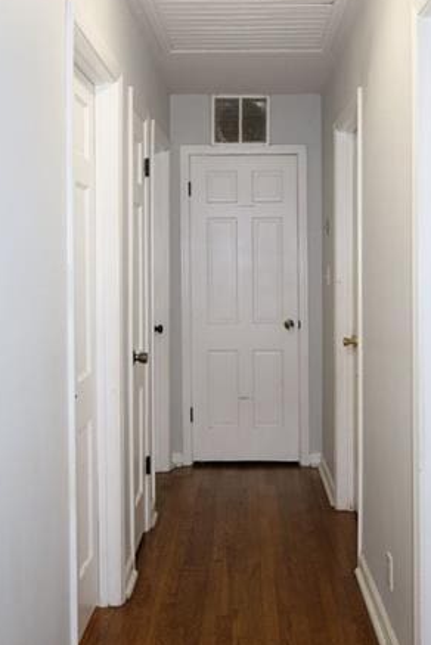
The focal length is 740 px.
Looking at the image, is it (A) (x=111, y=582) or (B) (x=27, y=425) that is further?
(A) (x=111, y=582)

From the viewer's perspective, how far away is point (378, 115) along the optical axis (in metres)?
2.70

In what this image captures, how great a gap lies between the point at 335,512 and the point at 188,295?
1659 mm

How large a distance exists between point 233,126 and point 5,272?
11.5ft

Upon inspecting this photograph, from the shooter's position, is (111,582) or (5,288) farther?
(111,582)

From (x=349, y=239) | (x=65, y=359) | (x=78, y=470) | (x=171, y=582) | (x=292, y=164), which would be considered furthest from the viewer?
(x=292, y=164)

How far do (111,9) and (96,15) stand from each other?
0.28 m

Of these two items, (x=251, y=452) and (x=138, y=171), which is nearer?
(x=138, y=171)

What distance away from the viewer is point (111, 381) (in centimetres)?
287

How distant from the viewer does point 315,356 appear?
491cm

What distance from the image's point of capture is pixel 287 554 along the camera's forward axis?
352 centimetres

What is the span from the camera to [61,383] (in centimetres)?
201

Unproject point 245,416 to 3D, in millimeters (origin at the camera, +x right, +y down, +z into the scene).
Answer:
(200, 613, 4960)

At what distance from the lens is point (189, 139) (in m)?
4.78

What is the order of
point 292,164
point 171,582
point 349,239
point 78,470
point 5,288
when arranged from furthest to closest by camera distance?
point 292,164 → point 349,239 → point 171,582 → point 78,470 → point 5,288

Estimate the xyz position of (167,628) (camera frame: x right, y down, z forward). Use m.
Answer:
(-0.18, 1.12, 2.86)

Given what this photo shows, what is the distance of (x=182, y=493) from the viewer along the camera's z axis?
173 inches

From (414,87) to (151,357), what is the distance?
7.34 ft

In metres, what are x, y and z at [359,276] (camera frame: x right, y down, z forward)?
(0.62, -0.20, 3.19)

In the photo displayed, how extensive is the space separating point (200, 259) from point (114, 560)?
2.36 meters

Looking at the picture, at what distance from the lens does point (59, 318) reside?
1996mm

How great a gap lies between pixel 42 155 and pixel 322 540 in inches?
100

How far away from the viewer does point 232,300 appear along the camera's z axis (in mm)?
4898
